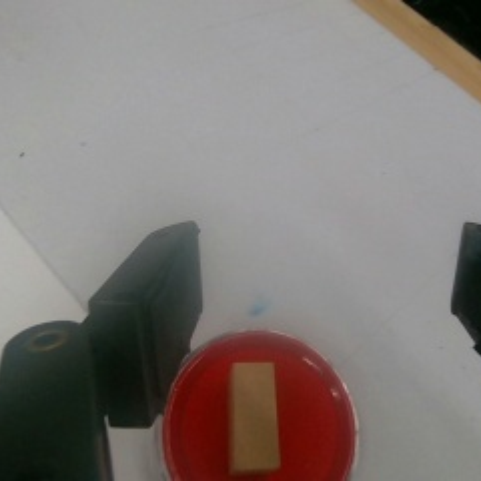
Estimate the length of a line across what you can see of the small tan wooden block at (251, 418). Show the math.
Actual span: about 1.5 cm
Edge pixels: (231, 418), (275, 418)
Span in pixels = 275 - 231 = 44 px
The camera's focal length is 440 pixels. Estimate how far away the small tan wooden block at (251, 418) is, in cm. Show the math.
Distance from the camera = focal length * actual span / span in pixels = 440 * 1.5 / 44 = 15.0 cm
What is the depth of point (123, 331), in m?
0.068
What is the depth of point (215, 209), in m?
0.235
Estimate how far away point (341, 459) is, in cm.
16.9
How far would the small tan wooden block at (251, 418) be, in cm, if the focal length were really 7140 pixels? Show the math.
Distance from the camera = focal length * actual span / span in pixels = 7140 * 1.5 / 44 = 243.4 cm
